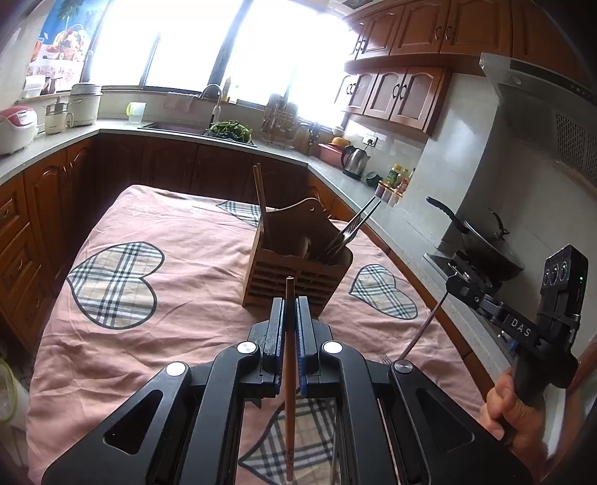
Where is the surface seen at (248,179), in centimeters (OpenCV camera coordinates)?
(-24.8, -42.1, 142.4)

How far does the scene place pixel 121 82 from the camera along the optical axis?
4.142 feet

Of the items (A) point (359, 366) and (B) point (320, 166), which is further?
(B) point (320, 166)

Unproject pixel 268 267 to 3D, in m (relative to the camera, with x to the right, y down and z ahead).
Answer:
(-0.027, 0.032, 0.330)

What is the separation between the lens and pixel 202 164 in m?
1.290

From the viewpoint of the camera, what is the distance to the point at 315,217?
0.365 meters

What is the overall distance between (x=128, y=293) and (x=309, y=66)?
2.275m

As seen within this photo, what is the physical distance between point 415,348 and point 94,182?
70.98 inches

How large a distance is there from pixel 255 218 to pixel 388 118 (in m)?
1.083

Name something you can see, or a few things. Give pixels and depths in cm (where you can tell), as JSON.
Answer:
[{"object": "single brown chopstick", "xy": [289, 392]}, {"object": "desk", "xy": [194, 299], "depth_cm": 33.6}, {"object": "wooden utensil holder", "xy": [298, 272]}]

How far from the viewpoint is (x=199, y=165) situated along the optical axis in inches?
50.63

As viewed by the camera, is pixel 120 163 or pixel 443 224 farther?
pixel 120 163

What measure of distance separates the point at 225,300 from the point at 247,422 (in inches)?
7.87

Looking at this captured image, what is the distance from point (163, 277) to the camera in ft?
1.135

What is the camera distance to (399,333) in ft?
1.378

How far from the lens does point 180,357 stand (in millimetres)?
246

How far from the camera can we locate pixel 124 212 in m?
0.447

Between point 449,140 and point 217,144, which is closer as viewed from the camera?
point 449,140
